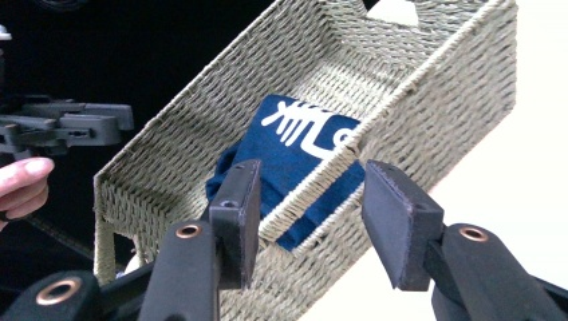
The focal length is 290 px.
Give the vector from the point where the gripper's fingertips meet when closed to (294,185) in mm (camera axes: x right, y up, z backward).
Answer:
(1, -17, -167)

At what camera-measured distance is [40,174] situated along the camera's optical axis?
0.238 metres

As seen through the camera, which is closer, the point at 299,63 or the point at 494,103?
the point at 494,103

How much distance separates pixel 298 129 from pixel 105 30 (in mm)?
616

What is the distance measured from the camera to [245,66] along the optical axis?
0.394 m

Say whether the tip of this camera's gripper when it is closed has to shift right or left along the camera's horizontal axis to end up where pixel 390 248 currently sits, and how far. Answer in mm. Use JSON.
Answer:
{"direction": "right", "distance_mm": 20}

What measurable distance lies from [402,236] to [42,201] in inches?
13.46

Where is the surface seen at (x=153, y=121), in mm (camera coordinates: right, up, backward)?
(-166, 50, -370)

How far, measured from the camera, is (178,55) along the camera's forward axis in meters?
0.763

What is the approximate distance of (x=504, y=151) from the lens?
248mm

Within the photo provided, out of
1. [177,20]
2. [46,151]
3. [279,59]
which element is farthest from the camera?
[177,20]

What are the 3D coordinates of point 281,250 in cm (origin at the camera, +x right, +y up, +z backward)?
(-0.1, -6.4, -20.4)

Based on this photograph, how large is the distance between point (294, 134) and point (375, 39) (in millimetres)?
171

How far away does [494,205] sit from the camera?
0.230m

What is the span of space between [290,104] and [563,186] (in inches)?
10.15

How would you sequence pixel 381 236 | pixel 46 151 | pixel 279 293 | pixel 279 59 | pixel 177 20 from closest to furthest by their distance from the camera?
pixel 381 236, pixel 279 293, pixel 46 151, pixel 279 59, pixel 177 20

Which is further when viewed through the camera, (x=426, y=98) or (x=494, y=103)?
(x=494, y=103)

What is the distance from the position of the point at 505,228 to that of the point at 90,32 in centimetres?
82.4

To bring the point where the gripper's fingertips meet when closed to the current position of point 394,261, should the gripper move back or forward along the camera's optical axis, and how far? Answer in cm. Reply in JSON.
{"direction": "back", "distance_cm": 3.5}

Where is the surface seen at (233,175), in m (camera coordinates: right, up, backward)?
(-0.015, -0.005, -0.088)

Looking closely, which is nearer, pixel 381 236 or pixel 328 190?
pixel 381 236

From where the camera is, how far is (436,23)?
0.266 metres

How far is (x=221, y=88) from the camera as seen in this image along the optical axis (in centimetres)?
39.3

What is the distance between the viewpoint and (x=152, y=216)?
40.3 centimetres

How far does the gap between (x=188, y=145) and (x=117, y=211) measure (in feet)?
0.403

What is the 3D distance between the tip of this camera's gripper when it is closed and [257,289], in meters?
0.134

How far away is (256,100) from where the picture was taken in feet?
1.398
